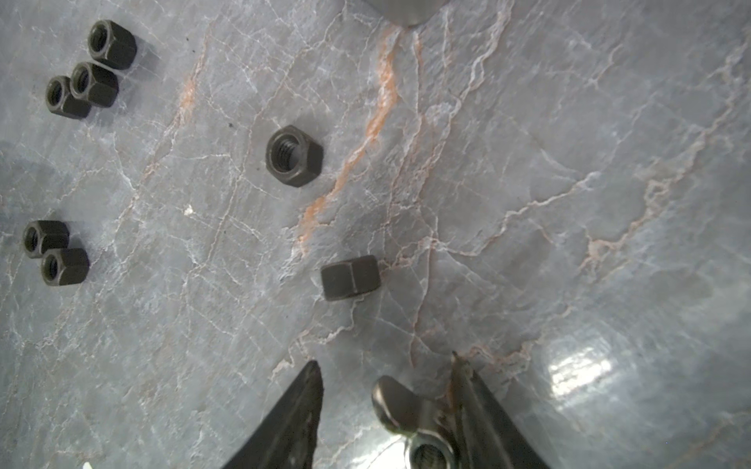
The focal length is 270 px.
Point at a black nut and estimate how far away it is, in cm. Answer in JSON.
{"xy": [110, 41], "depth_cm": 14.6}
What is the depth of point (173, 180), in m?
0.144
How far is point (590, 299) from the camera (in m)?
0.086
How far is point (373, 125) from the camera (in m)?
0.110
